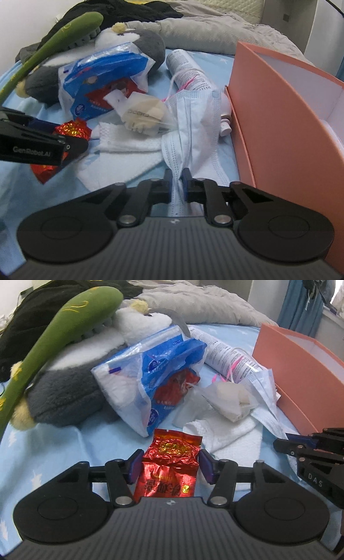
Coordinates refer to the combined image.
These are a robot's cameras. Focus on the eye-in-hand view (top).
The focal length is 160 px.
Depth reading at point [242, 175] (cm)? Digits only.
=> 16.8
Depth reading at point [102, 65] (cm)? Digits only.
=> 19.6
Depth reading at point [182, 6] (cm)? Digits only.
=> 68.4
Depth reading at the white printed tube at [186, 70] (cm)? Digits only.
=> 25.9
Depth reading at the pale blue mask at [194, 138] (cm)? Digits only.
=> 16.2
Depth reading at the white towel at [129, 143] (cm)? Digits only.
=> 19.6
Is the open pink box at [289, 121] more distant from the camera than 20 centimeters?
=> No
